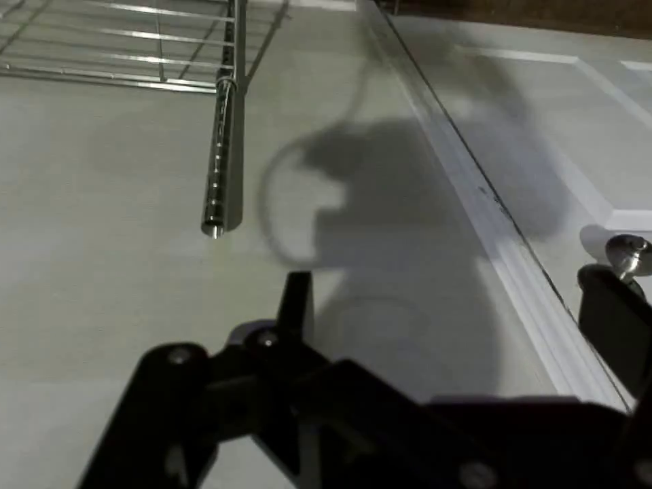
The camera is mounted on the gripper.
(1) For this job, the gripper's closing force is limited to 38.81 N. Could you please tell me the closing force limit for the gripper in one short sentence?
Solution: The gripper's closing force limit is 38.81 N.
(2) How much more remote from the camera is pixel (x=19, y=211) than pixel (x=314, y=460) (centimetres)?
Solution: Along the optical axis, pixel (x=19, y=211) is offset behind pixel (x=314, y=460) by 36.5 cm.
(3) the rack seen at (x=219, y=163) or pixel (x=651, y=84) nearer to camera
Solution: For the rack seen at (x=219, y=163) versus pixel (x=651, y=84), closer to the camera is the rack seen at (x=219, y=163).
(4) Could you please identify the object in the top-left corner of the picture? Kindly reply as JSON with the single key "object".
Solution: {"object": "metal wire rack"}
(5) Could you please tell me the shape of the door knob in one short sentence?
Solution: The door knob is round.
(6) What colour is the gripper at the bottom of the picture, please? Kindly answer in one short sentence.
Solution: The gripper is black.
